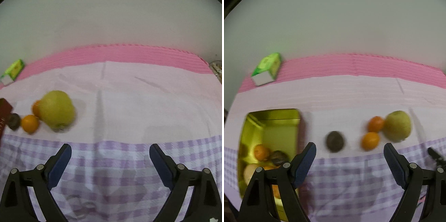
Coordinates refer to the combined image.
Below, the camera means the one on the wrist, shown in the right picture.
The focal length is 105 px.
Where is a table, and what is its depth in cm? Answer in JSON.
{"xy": [349, 95], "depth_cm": 29.4}
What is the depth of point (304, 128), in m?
0.216
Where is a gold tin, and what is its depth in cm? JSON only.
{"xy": [280, 126], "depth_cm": 22.5}
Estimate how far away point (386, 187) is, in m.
0.184
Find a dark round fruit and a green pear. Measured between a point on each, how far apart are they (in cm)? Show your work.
Dark round fruit: pixel (335, 141), depth ≈ 20.1 cm
Green pear: pixel (398, 125), depth ≈ 20.0 cm
Offset in the image plane ≈ 13.3 cm
Depth offset = 20.1 - 20.0 = 0.1 cm
Straight-line distance = √(offset in the image plane² + depth offset²) = √(13.3² + 0.1²) = 13.3 cm
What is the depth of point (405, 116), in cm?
21.1
